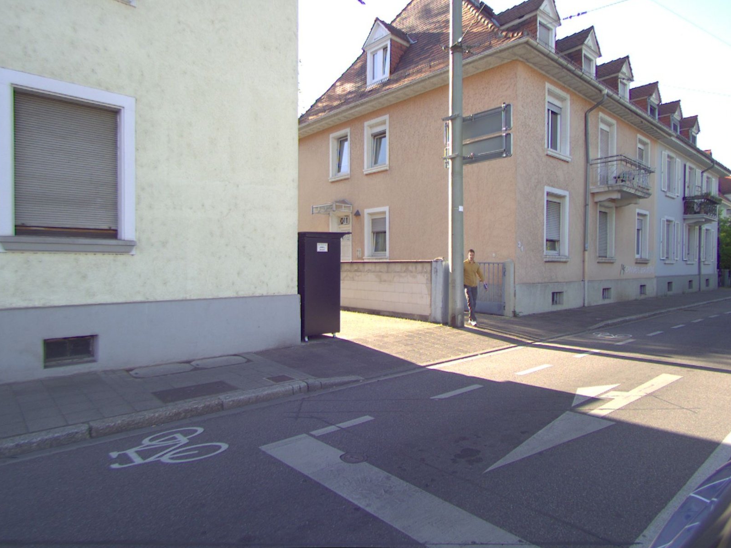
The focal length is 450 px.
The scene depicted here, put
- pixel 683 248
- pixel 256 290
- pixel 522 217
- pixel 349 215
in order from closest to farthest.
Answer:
pixel 256 290
pixel 522 217
pixel 349 215
pixel 683 248

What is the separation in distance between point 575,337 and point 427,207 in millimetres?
6972

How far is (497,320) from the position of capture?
467 inches

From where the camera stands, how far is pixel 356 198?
18201 mm

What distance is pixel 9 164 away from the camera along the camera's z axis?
516cm

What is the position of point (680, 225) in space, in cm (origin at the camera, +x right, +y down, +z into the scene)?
(1610, -239, 2412)

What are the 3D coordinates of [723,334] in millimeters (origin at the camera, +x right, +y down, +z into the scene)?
(7788, 1276, 10336)

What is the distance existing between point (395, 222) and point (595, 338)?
27.5ft

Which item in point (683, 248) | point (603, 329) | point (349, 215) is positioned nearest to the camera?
point (603, 329)

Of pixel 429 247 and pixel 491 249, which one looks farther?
pixel 429 247

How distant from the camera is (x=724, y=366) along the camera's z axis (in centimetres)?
719

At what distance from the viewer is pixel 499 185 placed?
13621 millimetres

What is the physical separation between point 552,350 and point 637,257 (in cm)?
1433

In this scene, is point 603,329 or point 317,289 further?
point 603,329

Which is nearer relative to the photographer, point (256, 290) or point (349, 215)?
point (256, 290)

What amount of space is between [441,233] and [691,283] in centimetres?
1849

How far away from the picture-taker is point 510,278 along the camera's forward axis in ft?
43.1

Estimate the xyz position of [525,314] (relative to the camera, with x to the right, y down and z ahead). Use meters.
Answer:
(4.53, 1.10, 13.18)

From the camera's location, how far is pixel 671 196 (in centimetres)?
2327

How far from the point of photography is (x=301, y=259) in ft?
27.3

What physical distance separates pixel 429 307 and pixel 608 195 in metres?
9.72

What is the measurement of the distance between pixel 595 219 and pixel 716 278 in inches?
741

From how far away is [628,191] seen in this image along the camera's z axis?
57.3 feet
